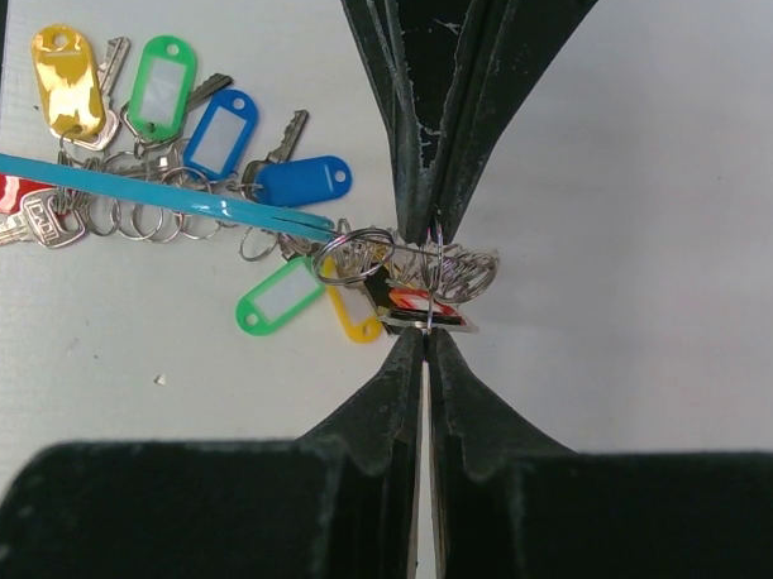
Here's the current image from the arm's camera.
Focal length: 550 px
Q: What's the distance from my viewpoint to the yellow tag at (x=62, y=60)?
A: 23.4 cm
